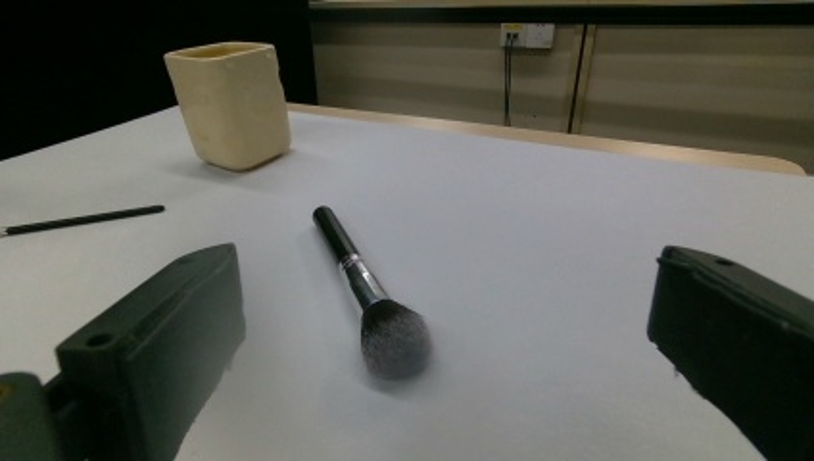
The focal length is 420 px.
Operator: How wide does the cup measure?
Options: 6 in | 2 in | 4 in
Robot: 4 in
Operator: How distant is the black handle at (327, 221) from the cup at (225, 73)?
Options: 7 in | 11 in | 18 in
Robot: 7 in
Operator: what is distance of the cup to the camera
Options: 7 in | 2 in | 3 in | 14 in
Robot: 14 in
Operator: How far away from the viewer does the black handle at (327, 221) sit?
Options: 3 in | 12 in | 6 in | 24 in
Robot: 12 in
